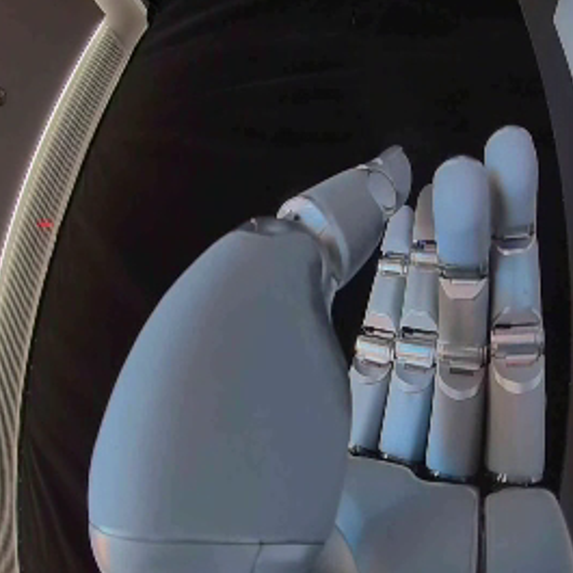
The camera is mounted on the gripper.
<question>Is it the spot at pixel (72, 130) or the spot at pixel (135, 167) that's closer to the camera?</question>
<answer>Between the spot at pixel (72, 130) and the spot at pixel (135, 167), the one more in the foreground is the spot at pixel (135, 167).</answer>
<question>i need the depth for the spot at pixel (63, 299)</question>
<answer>From the lens, the spot at pixel (63, 299) is about 110.0cm away.</answer>
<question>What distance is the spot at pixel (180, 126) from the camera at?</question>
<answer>Along the camera's viewing axis, the spot at pixel (180, 126) is 99.5cm out.</answer>
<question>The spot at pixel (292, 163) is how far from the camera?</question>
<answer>Relative to the camera, the spot at pixel (292, 163) sits at a depth of 74.7cm.</answer>
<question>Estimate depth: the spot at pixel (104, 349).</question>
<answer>From where the picture was taken, the spot at pixel (104, 349) is about 91.0cm away.</answer>
